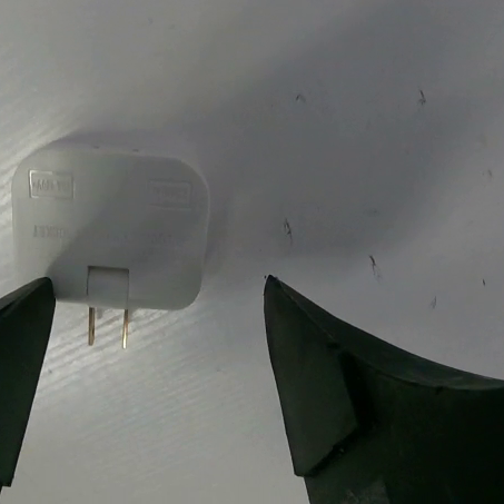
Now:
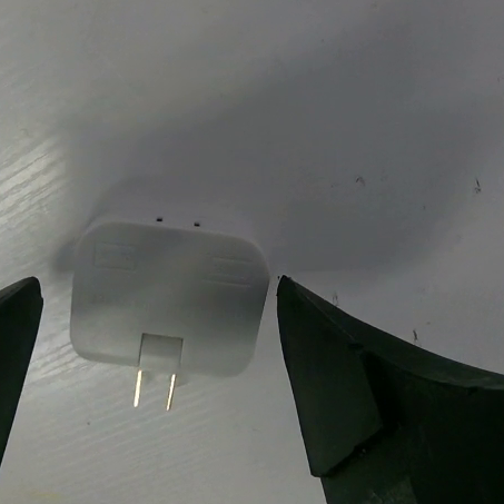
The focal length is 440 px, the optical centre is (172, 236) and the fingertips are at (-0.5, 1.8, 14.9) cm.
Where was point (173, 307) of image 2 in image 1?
[115, 236]
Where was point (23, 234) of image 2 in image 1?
out of view
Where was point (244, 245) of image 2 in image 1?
[180, 166]
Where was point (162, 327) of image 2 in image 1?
[107, 258]
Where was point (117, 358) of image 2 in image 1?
[65, 295]
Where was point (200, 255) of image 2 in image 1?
[137, 179]
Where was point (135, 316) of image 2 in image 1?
[78, 248]
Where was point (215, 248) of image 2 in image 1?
[151, 171]
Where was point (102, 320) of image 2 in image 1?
[46, 255]
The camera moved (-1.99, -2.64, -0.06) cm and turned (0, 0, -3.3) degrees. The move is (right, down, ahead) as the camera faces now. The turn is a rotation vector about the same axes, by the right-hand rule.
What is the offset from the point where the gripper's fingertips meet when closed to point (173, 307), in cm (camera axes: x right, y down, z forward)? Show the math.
Same point in image 1: (115, 236)
Lens distortion: small
Corrected for the turn = (115, 236) rotated by (0, 0, 3.3) degrees = (115, 233)
Disparity in y = 233 - 307 = -74 px
Pixels from centre = 233 - 236 = -3 px
Depth = (focal length * move down - pixels from centre * move ahead) / disparity = (440 * (-2.64) - (-3) * (-0.06)) / (-74) = (-1161.6 - 0.18) / (-74) = -1161.78 / (-74) = 15.7 cm
Right of the camera = (x - centre x) * depth / focal length = (173 - 172) * 15.7 / 440 = 0.0 cm
Down from the camera = (y - centre y) * depth / focal length = (307 - 236) * 15.7 / 440 = 2.5 cm
From the fingertips = (right, down, depth) - fingertips = (0.0, 2.5, 15.7) - (-0.5, 1.8, 14.9) = (0.5, 0.7, 0.8) cm
Between the fingers? maybe
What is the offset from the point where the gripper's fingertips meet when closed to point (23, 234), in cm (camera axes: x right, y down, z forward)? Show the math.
Same point in image 1: out of view, so can't triangulate
Depth: about 15.7 cm
Right of the camera = (x - centre x) * depth / focal length = (23 - 172) * 15.7 / 440 = -5.3 cm
Down from the camera = (y - centre y) * depth / focal length = (234 - 236) * 15.7 / 440 = -0.1 cm
From the fingertips = (right, down, depth) - fingertips = (-5.3, -0.1, 15.7) - (-0.5, 1.8, 14.9) = (-4.8, -1.9, 0.8) cm
Between the fingers? no
